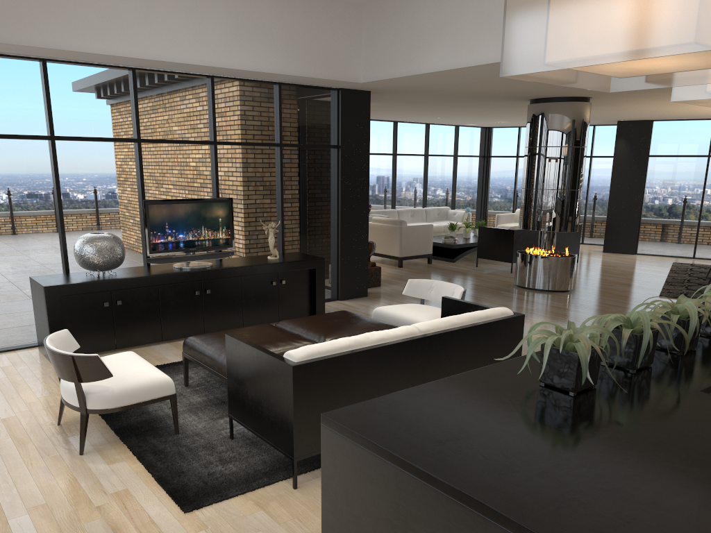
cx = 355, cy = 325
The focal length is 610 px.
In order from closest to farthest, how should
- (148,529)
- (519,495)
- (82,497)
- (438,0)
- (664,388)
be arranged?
(519,495), (664,388), (148,529), (82,497), (438,0)

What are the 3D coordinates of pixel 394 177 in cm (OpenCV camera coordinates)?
(87, -333, 1378)

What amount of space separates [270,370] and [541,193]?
6552mm

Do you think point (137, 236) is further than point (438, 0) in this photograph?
Yes

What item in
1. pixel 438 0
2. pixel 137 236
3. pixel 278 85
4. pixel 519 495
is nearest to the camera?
pixel 519 495

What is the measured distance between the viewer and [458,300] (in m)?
4.99

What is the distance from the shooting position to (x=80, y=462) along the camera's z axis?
382cm

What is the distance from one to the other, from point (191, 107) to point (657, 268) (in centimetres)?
884

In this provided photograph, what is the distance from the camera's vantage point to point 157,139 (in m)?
6.53

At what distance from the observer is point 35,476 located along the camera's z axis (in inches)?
143

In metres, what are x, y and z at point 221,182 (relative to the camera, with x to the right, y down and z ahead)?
(-1.54, -1.64, 7.08)

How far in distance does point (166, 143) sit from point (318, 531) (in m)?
4.90

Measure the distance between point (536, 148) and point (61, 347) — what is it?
703 centimetres

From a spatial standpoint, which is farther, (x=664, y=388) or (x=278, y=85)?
(x=278, y=85)

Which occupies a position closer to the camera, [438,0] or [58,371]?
[58,371]

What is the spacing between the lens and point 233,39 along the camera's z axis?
6.15 metres

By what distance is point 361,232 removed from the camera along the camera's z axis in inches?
329

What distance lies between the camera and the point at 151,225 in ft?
20.3

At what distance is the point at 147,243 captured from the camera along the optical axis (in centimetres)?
620

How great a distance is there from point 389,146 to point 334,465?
491 inches

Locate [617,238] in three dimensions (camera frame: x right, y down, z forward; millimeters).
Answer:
(5626, -1864, 13157)

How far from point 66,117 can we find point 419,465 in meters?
5.80

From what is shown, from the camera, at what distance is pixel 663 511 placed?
4.50 feet
